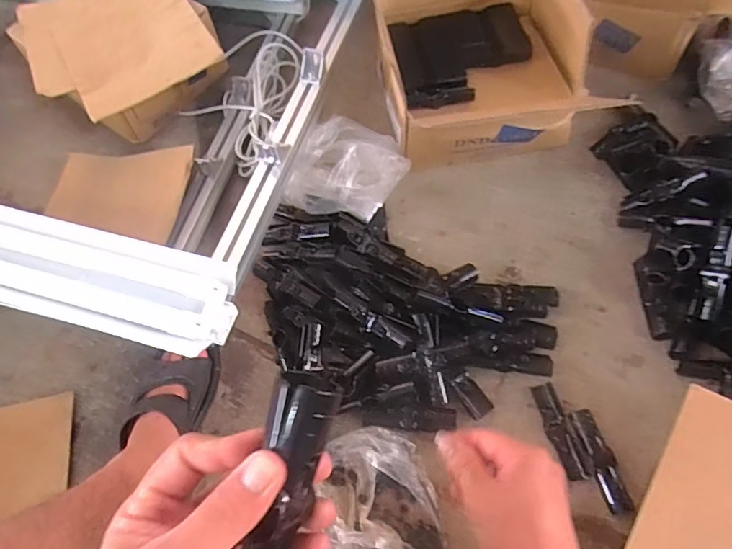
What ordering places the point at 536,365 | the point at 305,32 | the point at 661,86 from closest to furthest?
the point at 536,365 → the point at 661,86 → the point at 305,32

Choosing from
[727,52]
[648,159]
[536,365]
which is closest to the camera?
[536,365]

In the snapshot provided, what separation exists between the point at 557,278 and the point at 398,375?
31.9cm

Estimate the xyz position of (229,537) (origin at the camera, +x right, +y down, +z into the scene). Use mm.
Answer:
(-62, 120, 230)

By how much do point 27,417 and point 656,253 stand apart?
38.98 inches

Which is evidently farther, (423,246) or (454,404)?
(423,246)

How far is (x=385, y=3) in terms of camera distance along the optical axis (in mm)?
973

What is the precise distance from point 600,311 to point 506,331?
6.79 inches

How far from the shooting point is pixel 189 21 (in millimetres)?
1013

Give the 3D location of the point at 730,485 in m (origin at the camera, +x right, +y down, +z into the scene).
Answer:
(0.386, 0.223, 0.546)

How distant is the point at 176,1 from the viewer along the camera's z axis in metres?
1.020

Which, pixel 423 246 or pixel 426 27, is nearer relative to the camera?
pixel 423 246

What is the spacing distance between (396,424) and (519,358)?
0.199 meters

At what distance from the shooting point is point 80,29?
1016mm

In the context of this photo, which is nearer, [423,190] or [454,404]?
[454,404]

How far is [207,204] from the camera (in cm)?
90.6

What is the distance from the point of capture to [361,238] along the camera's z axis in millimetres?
836

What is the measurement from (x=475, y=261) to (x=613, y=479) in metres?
0.370

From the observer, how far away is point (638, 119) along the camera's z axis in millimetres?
967

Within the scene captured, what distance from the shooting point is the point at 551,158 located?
0.957 m

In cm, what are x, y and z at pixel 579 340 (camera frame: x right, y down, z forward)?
(32.3, 10.0, 77.5)

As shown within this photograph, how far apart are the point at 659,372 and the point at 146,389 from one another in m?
0.738

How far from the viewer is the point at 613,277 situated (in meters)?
0.810
